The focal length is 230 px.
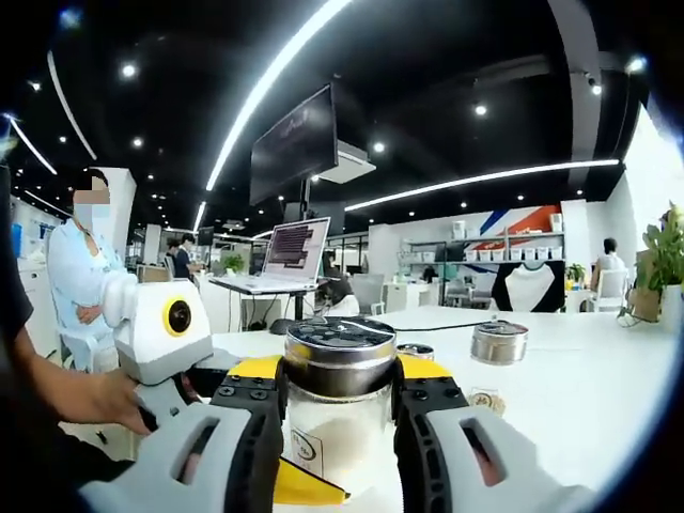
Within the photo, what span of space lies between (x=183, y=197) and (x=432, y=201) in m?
6.507

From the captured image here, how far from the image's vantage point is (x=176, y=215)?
575.9 centimetres

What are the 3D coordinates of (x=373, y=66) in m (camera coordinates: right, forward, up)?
(0.362, 1.754, 2.009)

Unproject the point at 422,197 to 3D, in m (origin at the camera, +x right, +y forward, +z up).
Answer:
(2.024, 5.111, 1.426)

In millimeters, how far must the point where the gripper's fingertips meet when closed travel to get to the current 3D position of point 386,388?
40

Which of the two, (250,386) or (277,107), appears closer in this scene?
(250,386)

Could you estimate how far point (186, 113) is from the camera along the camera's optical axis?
223.4 centimetres

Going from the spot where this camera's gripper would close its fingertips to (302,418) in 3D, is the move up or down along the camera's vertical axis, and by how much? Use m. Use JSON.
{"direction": "down", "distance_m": 0.020}

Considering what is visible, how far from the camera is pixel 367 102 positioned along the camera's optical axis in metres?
2.347

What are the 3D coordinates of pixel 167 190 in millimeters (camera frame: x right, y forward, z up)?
(-4542, 4504, 1717)

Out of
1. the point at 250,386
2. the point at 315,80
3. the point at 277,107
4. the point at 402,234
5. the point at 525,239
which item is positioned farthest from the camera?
the point at 402,234

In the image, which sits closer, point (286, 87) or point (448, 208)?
point (286, 87)

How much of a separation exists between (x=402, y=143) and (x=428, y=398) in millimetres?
3725

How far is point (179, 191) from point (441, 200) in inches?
268.73

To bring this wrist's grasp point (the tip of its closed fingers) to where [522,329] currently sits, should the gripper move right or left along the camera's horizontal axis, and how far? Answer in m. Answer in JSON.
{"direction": "right", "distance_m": 0.147}

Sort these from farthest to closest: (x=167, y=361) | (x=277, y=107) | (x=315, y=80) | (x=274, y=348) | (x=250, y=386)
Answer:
1. (x=277, y=107)
2. (x=315, y=80)
3. (x=274, y=348)
4. (x=167, y=361)
5. (x=250, y=386)

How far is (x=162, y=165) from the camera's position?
3.417m

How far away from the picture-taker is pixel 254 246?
6.031 m

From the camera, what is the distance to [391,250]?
5.861m

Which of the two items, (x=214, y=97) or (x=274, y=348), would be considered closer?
(x=274, y=348)

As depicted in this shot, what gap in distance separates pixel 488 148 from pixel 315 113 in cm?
346.1

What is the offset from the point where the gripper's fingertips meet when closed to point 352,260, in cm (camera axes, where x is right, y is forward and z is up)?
(32.7, 590.3, -6.4)

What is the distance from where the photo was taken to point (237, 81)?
188.3cm

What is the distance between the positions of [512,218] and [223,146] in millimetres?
5763

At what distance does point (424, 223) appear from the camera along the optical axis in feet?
18.409

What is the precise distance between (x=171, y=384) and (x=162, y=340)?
0.032 meters

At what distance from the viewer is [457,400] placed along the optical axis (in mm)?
58
